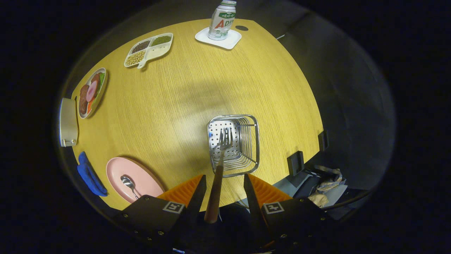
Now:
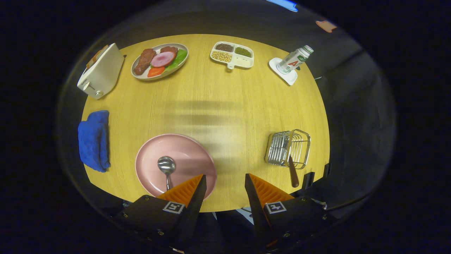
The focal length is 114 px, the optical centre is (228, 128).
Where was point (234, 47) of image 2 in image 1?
[151, 40]
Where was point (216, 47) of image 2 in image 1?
[132, 51]
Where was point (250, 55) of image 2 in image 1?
[169, 39]
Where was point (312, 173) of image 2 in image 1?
[299, 153]
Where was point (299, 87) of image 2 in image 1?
[246, 46]
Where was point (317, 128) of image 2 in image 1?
[290, 90]
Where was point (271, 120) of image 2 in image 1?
[206, 103]
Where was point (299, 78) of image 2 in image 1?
[244, 37]
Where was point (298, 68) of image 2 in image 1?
[243, 29]
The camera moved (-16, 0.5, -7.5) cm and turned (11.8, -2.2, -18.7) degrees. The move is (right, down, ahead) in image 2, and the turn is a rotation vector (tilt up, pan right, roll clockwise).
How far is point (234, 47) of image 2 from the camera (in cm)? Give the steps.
Match in image 1: (151, 40)
Lens distortion: too large to triangulate
Depth by eye ≈ 33.7 cm
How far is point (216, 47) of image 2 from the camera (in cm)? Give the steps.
Match in image 1: (132, 51)
Lens distortion: too large to triangulate
Depth by eye ≈ 31.7 cm
